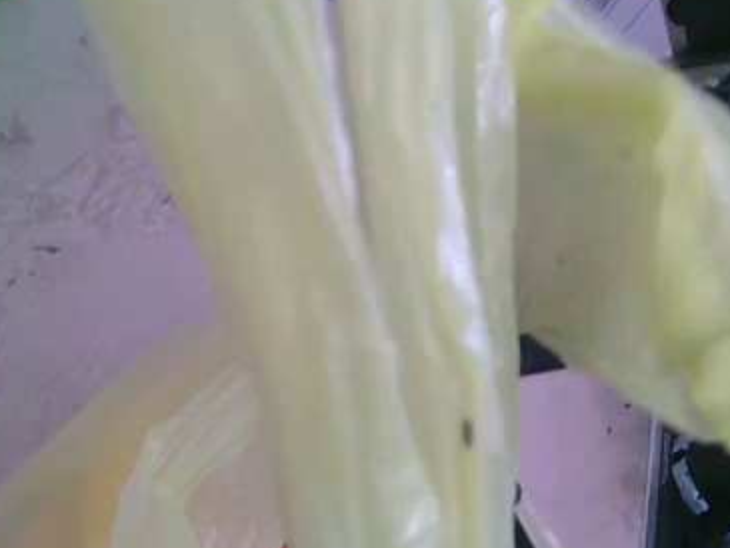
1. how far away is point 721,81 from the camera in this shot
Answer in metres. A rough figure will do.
0.11 metres
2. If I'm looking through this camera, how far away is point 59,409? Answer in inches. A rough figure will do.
14 inches
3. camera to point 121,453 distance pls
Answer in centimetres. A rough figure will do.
34 centimetres
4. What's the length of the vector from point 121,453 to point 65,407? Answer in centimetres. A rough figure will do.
4 centimetres
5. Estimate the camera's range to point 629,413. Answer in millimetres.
530 millimetres
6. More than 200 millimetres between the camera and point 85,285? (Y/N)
Y
